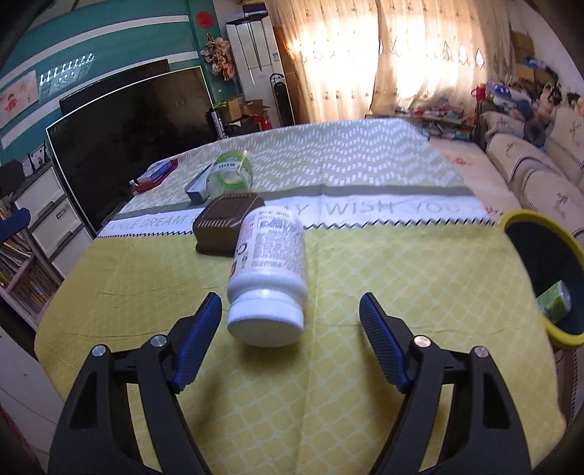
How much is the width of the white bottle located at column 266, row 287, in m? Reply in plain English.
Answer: From the image, the width of the white bottle located at column 266, row 287 is estimated at 0.037 metres.
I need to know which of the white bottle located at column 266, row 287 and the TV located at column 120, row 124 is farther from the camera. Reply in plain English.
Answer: Between the TV located at column 120, row 124 and the white bottle located at column 266, row 287, the one that lies farther from the camera is the TV.
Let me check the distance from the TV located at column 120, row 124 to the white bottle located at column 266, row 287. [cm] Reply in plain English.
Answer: Taking depth into account, the TV located at column 120, row 124 and the white bottle located at column 266, row 287 are 172.5 centimetres apart.
